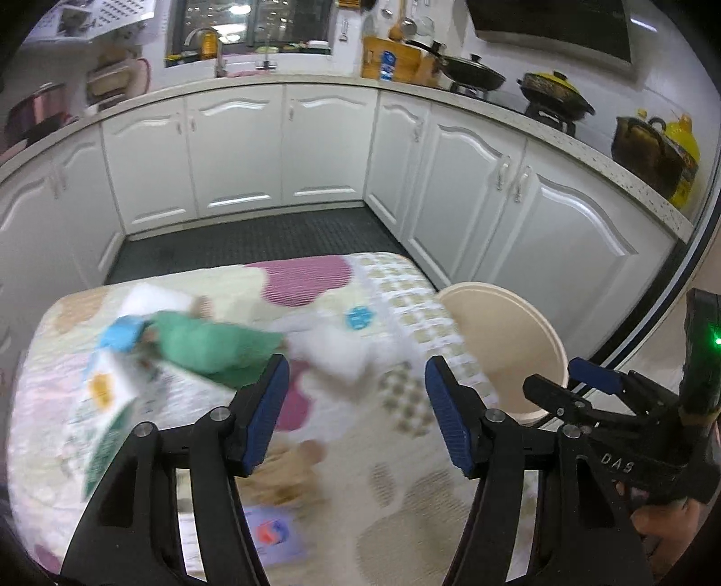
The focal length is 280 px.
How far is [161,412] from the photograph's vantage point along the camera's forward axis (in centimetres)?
14.3

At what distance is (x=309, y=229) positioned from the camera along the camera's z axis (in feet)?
4.42

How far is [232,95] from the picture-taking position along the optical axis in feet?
2.92

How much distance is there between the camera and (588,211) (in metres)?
0.43

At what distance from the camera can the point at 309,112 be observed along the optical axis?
1084 millimetres

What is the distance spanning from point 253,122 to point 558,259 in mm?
1281

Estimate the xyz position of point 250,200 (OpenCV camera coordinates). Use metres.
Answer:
(-0.545, -0.485, 1.292)

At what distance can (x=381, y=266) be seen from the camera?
1.168 feet

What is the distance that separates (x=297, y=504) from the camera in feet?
0.51

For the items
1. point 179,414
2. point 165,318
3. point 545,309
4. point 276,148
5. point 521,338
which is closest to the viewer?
point 179,414

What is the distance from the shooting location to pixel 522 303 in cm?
45.1

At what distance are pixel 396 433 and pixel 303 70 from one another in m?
1.89

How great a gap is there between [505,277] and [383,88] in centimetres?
102.1

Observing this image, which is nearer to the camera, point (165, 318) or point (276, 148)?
point (165, 318)

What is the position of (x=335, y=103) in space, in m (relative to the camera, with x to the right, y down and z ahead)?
(-0.100, -0.913, 1.090)

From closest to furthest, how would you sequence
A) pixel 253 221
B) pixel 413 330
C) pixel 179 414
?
pixel 179 414 < pixel 413 330 < pixel 253 221

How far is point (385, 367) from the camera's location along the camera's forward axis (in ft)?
0.83

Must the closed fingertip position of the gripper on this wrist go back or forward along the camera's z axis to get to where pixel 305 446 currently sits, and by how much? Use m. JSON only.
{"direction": "forward", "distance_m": 0.060}

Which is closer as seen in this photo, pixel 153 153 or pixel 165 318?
pixel 165 318

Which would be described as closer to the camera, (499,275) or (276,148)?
(499,275)

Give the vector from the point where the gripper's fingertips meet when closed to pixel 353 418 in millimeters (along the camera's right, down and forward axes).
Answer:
(-2, 66, 83)

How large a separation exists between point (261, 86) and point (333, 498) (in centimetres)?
136.1

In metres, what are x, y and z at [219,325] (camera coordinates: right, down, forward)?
(-0.113, 0.025, 0.208)

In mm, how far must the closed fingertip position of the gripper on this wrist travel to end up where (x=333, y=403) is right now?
108

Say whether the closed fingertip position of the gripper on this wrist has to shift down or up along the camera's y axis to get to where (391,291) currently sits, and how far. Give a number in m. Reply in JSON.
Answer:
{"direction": "up", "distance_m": 0.039}

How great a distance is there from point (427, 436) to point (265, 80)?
1.34m

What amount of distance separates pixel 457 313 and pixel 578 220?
0.37 meters
